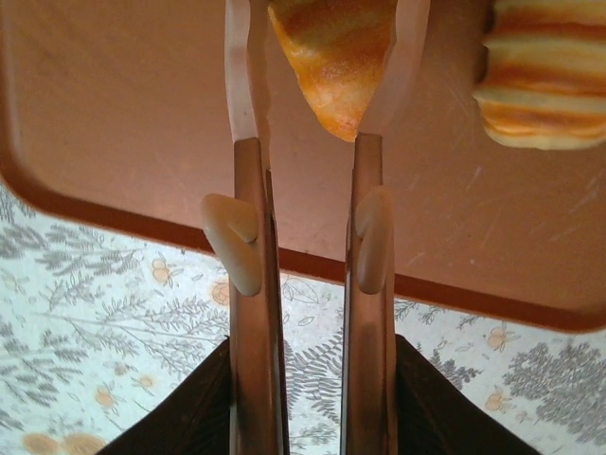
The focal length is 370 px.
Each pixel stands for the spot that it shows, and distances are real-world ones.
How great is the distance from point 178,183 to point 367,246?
162 millimetres

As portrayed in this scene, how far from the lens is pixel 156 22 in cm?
17.7

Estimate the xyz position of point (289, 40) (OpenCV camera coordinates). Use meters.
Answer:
(-0.005, -0.068, 0.130)

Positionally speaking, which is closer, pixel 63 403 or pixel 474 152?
pixel 474 152

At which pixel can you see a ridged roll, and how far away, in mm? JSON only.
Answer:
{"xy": [542, 85], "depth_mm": 148}

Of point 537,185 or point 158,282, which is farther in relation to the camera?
point 158,282

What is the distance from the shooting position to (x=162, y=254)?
0.232 m

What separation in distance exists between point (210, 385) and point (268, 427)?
15mm

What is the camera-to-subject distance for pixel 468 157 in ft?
0.638

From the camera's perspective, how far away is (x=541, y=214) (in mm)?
205

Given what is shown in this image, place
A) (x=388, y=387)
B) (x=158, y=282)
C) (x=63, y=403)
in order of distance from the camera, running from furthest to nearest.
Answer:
(x=63, y=403) → (x=158, y=282) → (x=388, y=387)

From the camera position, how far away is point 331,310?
0.242 meters

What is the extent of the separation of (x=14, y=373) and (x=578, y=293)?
0.401 meters

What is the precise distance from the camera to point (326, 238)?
8.58 inches

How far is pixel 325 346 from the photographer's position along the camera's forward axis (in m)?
0.254

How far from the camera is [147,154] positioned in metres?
0.203

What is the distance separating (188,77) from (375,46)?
0.102 metres

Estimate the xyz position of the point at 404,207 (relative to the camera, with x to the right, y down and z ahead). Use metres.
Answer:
(0.056, -0.013, 0.207)
